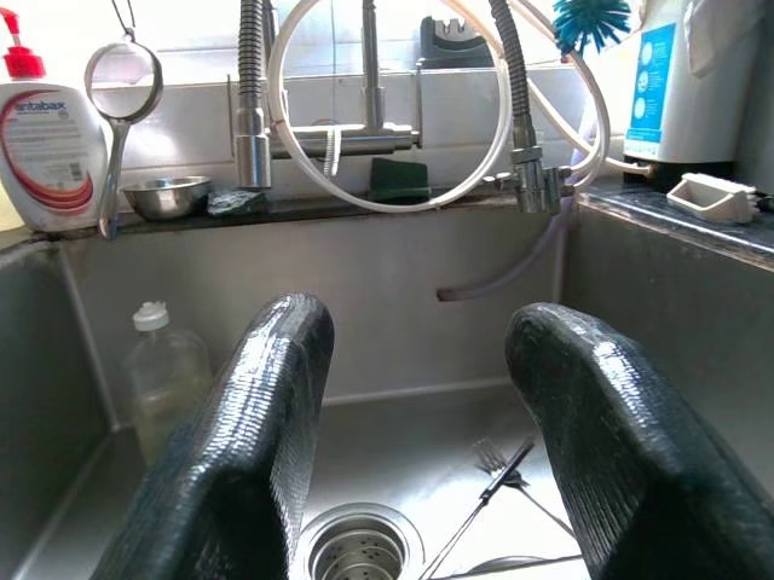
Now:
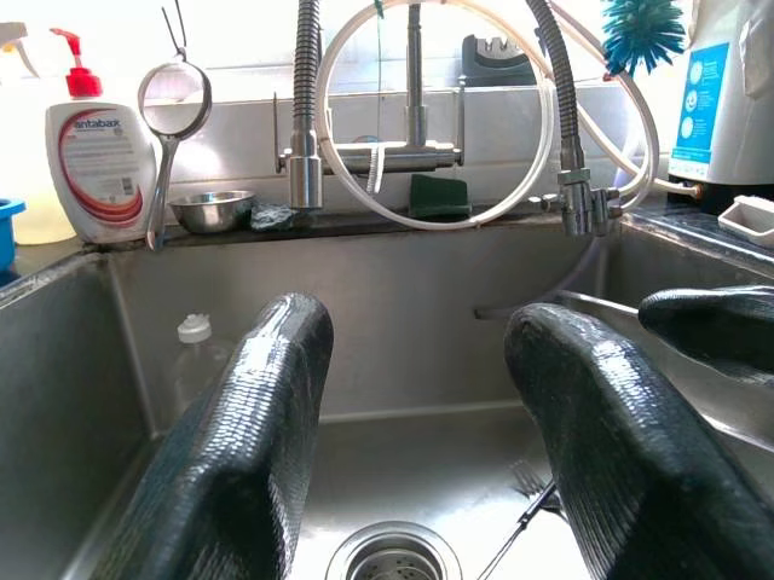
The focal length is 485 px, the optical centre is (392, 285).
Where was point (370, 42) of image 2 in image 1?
[327, 24]
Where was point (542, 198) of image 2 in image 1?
[496, 177]
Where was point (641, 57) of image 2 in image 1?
[590, 35]
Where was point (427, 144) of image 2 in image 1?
[385, 126]
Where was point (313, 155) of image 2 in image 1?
[260, 133]
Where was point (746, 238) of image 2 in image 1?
[692, 213]
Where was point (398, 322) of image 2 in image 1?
[361, 305]
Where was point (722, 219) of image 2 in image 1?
[670, 196]
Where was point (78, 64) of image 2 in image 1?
[16, 43]
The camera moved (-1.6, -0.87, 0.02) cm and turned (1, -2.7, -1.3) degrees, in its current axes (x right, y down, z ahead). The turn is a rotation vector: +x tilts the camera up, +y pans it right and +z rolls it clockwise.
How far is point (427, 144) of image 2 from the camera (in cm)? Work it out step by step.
Same point in image 1: (385, 126)
Lens distortion: small
Corrected for the turn = (385, 126) rotated by (-1, 2.7, 1.3) degrees = (411, 135)
Parallax in x = 411 − 427 = -16 px
Pixels from centre = 411 − 392 = 19 px
Depth = (focal length × move right − pixels from centre × move ahead) / parallax = (485 × (-1.6) − 19 × 0.02) / (-16) = (-776 − 0.38) / (-16) = -776.38 / (-16) = 48.5 cm
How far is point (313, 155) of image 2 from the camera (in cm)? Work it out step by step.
Same point in image 1: (260, 133)
Lens distortion: small
Corrected for the turn = (260, 133) rotated by (-1, 2.7, 1.3) degrees = (288, 141)
Parallax in x = 288 − 313 = -25 px
Pixels from centre = 288 − 392 = -104 px
Depth = (focal length × move right − pixels from centre × move ahead) / parallax = (485 × (-1.6) − (-104) × 0.02) / (-25) = (-776 − (-2.08)) / (-25) = -773.92 / (-25) = 31.0 cm
